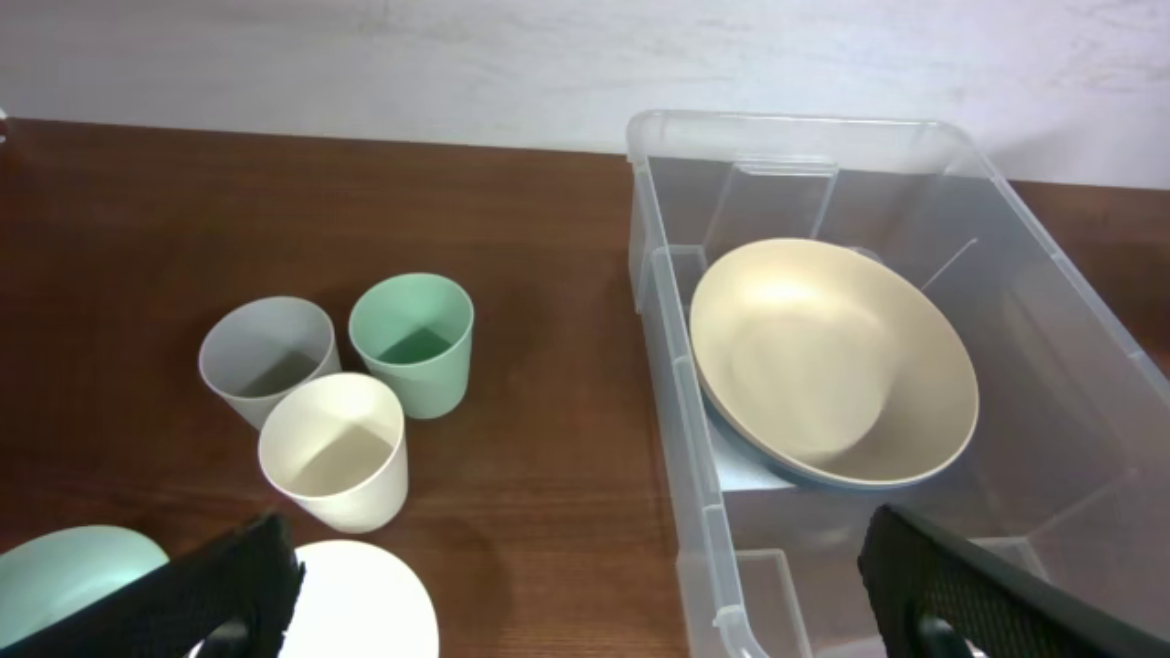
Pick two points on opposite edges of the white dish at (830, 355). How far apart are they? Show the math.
Actual span ~ 20.5 cm
Opposite edges: (695, 296), (971, 434)
Span in pixels = sqrt((971 - 695)**2 + (434 - 296)**2) = 309 px
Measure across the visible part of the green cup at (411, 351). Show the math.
Actual span ~ 9.5 cm
Opposite edges: (411, 275), (411, 415)
Span in pixels = 415 - 275 = 140 px
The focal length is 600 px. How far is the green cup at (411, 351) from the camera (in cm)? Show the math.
Distance from the camera = focal length * actual span / span in pixels = 600 * 9.5 / 140 = 40.7 cm
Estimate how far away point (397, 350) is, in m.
0.43
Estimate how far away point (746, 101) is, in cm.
60.0
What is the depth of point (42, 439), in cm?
39.3
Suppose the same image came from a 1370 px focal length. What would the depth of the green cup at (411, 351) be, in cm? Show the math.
Distance from the camera = focal length * actual span / span in pixels = 1370 * 9.5 / 140 = 93.0 cm
